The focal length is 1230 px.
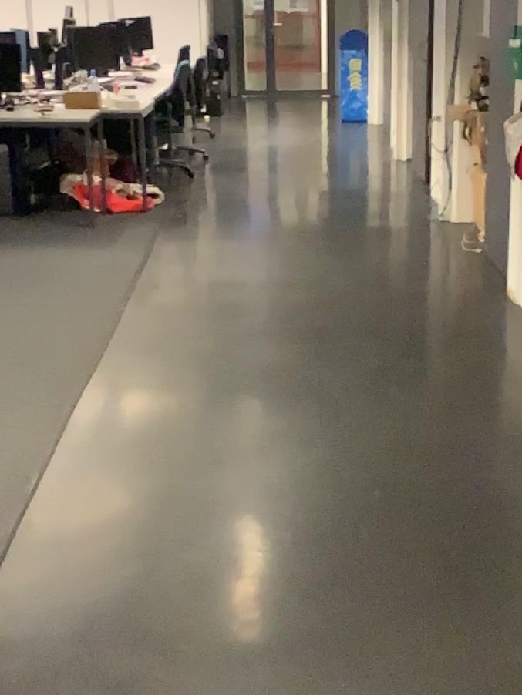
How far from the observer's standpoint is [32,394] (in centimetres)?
480

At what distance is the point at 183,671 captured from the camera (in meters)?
2.87

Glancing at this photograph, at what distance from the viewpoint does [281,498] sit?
3.82 meters

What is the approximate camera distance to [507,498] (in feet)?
12.4

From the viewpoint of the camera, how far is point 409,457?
13.5 ft

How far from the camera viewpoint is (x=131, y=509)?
3.76 m

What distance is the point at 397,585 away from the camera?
128 inches
